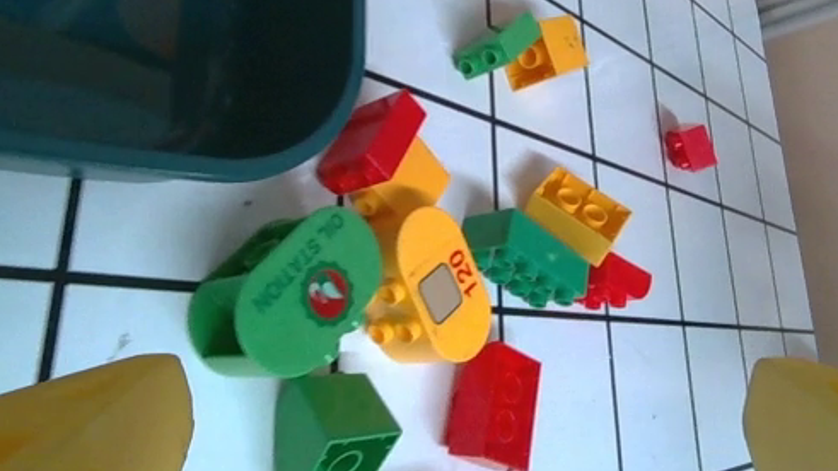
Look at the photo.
Taking the top-left corner as the origin, which would have the maximum y pixel coordinate, the green plastic brick at (337, 430) or the green lego brick at (497, 46)? Answer in JSON. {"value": "the green plastic brick"}
Would denying that the green lego brick at (497, 46) is to the left of the green plastic brick at (337, 430) be a mistake? Answer in JSON. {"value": "no"}
Sliding a ruler held flat across the picture from its bottom edge upward, which of the green lego brick at (497, 46) or the green plastic brick at (337, 430) does the ruler reach first? Answer in JSON. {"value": "the green plastic brick"}
If some code reports x(the green lego brick at (497, 46)) < x(the green plastic brick at (337, 430)) for this photo, which way across the image, left or right, does its x-axis run? Answer in JSON. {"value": "left"}
Would a student be correct in claiming the camera is closer to the green plastic brick at (337, 430) than to the green lego brick at (497, 46)? Answer in JSON. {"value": "yes"}
